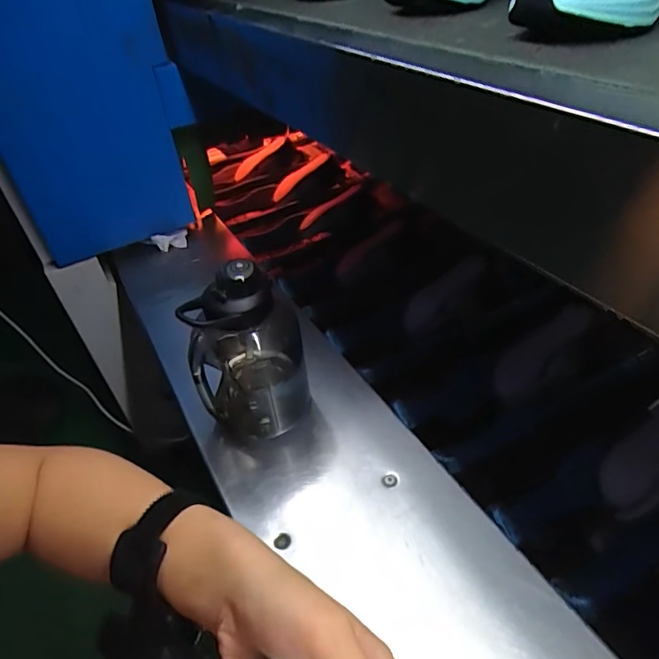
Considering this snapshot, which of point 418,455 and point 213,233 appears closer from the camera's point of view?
point 418,455

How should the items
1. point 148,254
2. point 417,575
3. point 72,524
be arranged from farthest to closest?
point 148,254 → point 417,575 → point 72,524

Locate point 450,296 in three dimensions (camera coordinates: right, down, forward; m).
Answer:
(0.201, -0.054, 0.829)

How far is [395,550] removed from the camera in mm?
506

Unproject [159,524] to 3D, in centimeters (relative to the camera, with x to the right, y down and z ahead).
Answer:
(-9.6, 11.0, 27.3)

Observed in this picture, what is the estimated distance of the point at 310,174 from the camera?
3.989ft

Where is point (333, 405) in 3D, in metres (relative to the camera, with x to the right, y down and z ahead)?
(0.003, 0.102, 0.659)

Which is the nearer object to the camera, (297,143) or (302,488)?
(302,488)

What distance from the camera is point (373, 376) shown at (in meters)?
0.77

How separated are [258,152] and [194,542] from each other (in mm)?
1231

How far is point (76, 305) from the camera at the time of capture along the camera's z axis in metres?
1.07

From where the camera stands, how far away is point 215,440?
2.100ft

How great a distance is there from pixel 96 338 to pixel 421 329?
80.1 centimetres

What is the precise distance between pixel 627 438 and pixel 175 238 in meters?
0.88

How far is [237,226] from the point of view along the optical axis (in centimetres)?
124.7

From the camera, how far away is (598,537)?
0.56 m

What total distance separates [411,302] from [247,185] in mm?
676

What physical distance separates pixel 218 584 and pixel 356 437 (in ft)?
1.26

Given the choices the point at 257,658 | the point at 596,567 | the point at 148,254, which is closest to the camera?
the point at 257,658

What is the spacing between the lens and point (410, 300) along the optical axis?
860 millimetres

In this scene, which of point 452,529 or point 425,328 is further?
point 425,328

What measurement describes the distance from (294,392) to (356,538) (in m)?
0.21

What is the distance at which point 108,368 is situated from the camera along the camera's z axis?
1.27 meters
